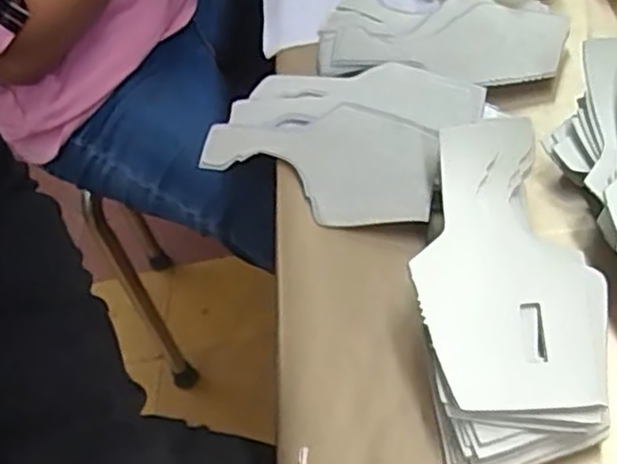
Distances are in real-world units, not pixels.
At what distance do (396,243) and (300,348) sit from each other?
0.087 m

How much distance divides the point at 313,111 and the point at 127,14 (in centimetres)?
37.2

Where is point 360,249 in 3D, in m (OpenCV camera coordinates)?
(0.034, 0.011, 0.459)

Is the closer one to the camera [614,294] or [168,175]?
[614,294]

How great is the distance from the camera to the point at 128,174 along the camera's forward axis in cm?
81.9

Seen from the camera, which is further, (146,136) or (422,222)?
(146,136)

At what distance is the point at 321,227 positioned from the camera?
0.474 m

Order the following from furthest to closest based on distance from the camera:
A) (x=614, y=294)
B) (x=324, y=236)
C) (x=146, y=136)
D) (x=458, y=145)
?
(x=146, y=136)
(x=324, y=236)
(x=458, y=145)
(x=614, y=294)

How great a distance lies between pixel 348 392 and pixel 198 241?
3.135 ft

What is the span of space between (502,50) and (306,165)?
173mm

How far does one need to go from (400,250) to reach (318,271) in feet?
0.175

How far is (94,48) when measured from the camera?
0.795 meters

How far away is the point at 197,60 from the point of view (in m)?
0.840

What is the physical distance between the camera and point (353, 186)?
478mm

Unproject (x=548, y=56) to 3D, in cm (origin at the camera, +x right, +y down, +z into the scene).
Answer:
(17.7, -13.0, 49.4)

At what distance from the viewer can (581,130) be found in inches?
17.10

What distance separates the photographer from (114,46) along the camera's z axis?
798 mm

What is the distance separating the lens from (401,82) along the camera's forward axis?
52.7cm

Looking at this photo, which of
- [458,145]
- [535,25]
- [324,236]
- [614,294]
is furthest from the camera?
[535,25]

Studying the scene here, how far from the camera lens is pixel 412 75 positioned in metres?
0.526

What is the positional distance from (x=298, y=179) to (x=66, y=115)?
0.408 metres

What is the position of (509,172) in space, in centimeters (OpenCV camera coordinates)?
(12.3, -3.6, 41.9)
